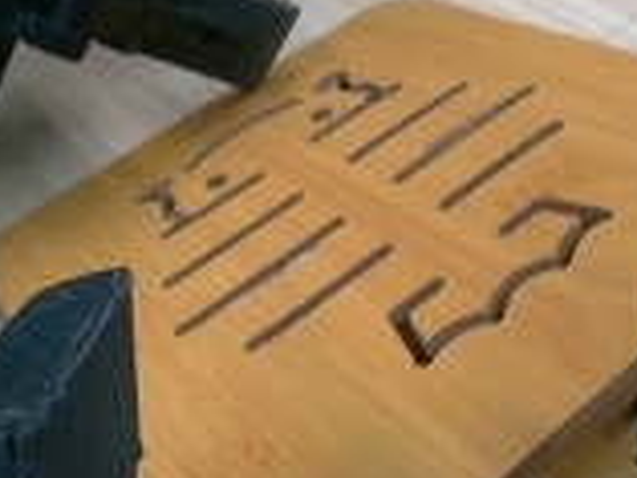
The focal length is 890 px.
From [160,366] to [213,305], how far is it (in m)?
0.016

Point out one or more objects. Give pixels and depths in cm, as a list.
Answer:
- top coaster (436,289): 15.8 cm

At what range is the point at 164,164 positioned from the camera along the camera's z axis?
21.7 cm

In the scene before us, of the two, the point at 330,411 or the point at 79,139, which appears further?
the point at 79,139

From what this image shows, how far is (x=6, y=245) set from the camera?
0.211 m

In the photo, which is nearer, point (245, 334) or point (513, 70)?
point (245, 334)

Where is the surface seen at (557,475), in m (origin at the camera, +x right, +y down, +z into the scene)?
(0.043, 0.043, 0.157)

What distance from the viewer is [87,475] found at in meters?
0.079

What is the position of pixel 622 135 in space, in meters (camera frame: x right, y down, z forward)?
(0.061, -0.021, 0.176)

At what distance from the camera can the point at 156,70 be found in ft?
0.842

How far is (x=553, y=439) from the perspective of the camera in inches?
5.13

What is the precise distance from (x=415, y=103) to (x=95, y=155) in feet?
0.291

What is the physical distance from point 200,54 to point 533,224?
3.76 inches

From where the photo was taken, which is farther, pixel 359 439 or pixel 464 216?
pixel 464 216

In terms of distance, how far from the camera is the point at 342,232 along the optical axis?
17.8cm

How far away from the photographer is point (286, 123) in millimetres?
216

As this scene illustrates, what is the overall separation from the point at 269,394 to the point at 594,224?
0.066 metres

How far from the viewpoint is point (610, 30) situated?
0.244m
